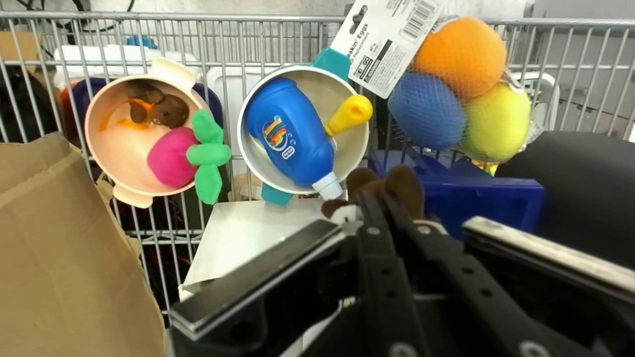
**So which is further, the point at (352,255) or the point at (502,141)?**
point at (502,141)

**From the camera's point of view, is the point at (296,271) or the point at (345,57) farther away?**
point at (345,57)

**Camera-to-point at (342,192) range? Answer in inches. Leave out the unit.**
13.9

